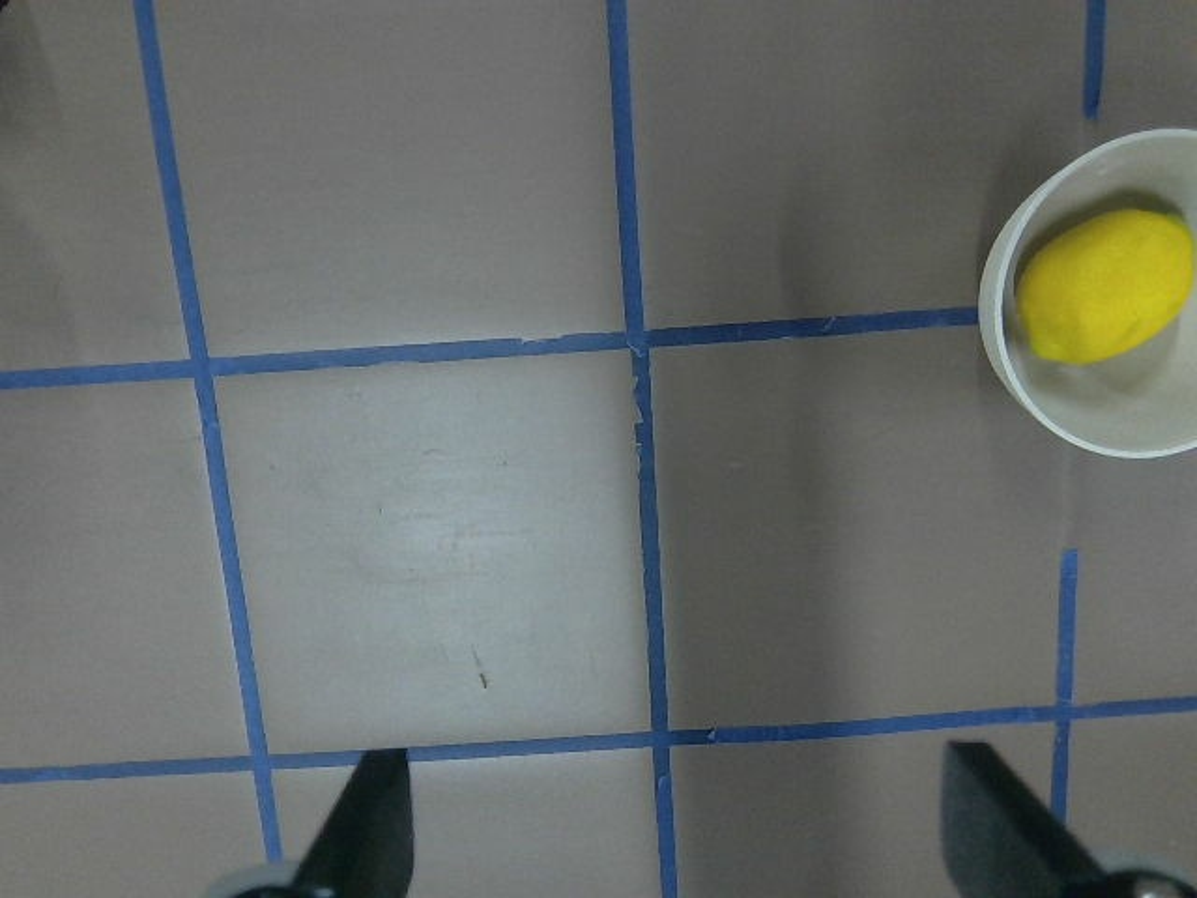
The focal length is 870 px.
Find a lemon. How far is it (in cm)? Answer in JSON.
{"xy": [1108, 285], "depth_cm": 41.2}
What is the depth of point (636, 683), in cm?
51.2
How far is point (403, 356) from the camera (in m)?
0.47
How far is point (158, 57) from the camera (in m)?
0.44
